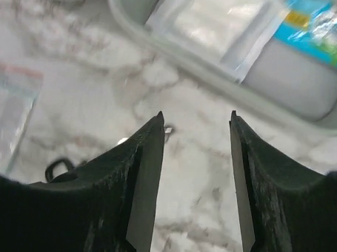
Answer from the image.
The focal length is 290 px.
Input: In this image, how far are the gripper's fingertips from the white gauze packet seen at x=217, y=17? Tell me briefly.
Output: It measures 5.8 in.
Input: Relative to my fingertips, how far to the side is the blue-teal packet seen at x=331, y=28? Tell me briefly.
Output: It comes to 4.6 in right.
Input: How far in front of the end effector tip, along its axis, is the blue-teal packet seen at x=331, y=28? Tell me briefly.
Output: The blue-teal packet seen at x=331, y=28: 4.8 in.
